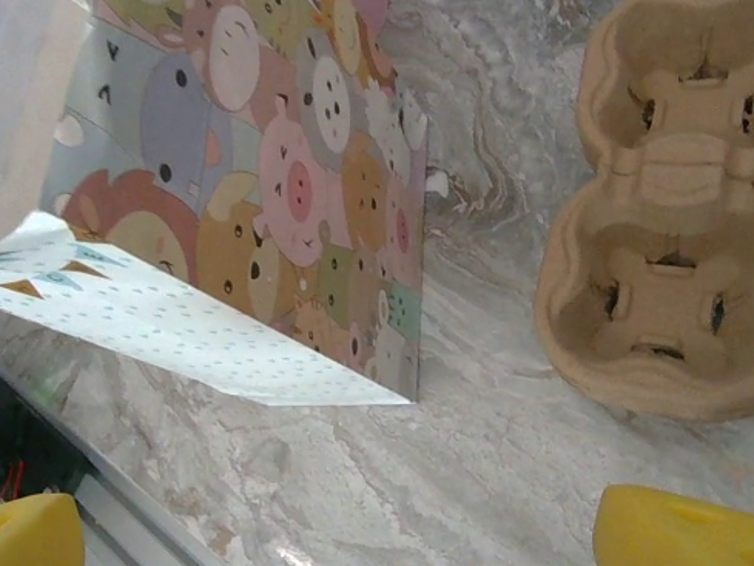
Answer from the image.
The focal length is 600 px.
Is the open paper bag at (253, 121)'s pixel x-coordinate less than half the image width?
yes
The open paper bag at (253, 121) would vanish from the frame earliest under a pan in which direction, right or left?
right
